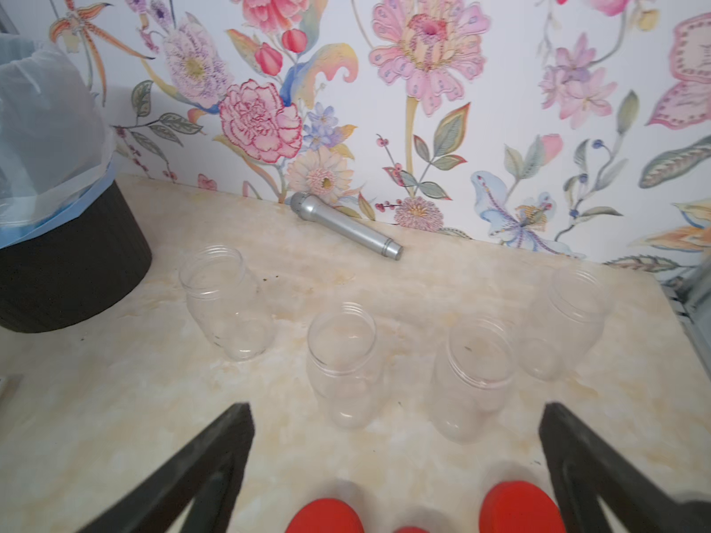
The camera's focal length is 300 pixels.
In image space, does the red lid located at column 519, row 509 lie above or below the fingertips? Below.
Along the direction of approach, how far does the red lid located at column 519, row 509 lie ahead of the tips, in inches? 3.1 inches.
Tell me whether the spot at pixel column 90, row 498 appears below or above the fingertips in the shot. Below.
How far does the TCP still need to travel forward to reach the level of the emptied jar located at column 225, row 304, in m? 0.190 metres.
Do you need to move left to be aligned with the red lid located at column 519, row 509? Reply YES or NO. NO.
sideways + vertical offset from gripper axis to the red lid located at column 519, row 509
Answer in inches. 4.2 inches right, 8.5 inches down.
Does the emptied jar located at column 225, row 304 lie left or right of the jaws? Left.
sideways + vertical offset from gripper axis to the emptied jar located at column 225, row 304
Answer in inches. 7.0 inches left, 3.6 inches down.
